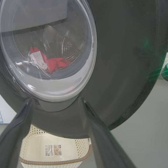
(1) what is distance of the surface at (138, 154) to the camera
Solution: 64.8 cm, roughly.
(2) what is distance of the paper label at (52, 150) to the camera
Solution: 49.5 cm, roughly.
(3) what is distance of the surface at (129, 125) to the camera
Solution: 82.0 cm, roughly.
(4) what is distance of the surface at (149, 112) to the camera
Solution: 103.4 cm, roughly.
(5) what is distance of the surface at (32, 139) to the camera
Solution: 49.6 cm, roughly.
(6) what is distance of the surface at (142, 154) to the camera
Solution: 65.9 cm, roughly.
